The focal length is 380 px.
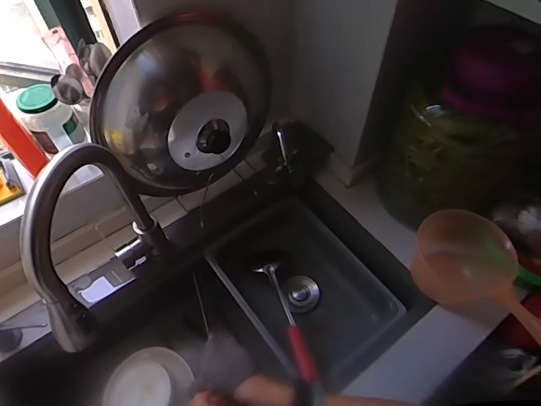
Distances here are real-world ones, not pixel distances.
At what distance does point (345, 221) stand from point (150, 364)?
1.612ft

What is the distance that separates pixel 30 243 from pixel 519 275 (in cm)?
72.8

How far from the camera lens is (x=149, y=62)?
60.4cm

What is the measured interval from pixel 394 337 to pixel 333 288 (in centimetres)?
15.6

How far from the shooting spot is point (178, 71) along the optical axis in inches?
25.84

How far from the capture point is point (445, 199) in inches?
30.21

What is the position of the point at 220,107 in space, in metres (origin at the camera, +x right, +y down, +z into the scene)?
(-0.093, -0.176, 0.689)

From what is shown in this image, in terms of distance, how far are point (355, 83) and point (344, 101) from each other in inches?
2.13

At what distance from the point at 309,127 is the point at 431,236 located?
13.93 inches

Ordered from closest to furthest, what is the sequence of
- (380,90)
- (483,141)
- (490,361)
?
(483,141)
(380,90)
(490,361)

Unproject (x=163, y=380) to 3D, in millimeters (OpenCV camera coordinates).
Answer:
(-207, 344, 727)

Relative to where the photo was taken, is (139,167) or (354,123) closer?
(139,167)

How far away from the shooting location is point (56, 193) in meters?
0.421

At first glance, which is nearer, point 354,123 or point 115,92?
point 115,92

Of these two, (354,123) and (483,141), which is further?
(354,123)

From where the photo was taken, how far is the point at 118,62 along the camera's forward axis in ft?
1.807

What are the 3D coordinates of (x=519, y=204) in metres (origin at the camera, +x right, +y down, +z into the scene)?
(0.461, 0.003, 0.692)

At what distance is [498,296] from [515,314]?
0.032m

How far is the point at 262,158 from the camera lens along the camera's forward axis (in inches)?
35.07

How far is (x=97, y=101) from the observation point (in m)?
0.576

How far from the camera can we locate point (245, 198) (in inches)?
34.67

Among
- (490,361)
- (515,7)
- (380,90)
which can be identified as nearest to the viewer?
(515,7)

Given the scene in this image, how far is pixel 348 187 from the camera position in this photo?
85.4 cm
